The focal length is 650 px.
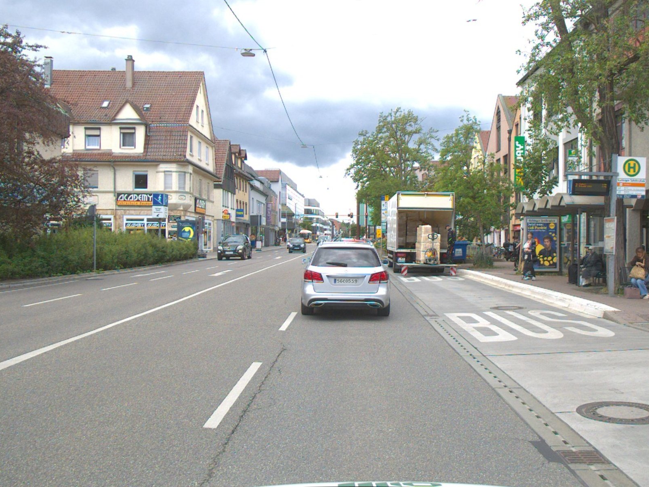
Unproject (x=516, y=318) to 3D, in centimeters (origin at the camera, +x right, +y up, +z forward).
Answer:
(373, -139, 1255)

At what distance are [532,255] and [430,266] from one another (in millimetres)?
6800

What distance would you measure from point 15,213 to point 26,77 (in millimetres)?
5424

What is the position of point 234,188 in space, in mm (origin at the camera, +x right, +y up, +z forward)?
(-10337, 6023, 75994)

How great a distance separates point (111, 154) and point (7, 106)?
111ft

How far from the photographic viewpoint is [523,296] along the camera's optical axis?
16.9 m

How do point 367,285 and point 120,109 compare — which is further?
point 120,109

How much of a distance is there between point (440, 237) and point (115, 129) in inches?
1355

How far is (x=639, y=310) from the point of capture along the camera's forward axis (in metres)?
12.4

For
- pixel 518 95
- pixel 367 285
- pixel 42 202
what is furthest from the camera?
pixel 42 202

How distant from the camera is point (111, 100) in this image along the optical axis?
56.3 m

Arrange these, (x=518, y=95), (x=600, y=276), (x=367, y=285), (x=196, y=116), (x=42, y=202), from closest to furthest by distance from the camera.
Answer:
(x=367, y=285)
(x=518, y=95)
(x=600, y=276)
(x=42, y=202)
(x=196, y=116)

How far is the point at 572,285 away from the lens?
19.7 metres

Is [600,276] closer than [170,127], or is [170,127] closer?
[600,276]

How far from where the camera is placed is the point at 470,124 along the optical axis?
1324 inches

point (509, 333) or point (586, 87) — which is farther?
point (586, 87)

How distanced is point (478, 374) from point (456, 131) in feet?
96.5

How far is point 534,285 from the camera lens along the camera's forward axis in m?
18.2

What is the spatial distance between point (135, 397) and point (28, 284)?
1810 centimetres

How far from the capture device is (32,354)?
8.58 m

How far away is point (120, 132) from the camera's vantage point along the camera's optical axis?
2084 inches

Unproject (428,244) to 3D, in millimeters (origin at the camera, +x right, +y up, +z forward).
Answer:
(4334, -35, 27259)

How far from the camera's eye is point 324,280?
12.3 m
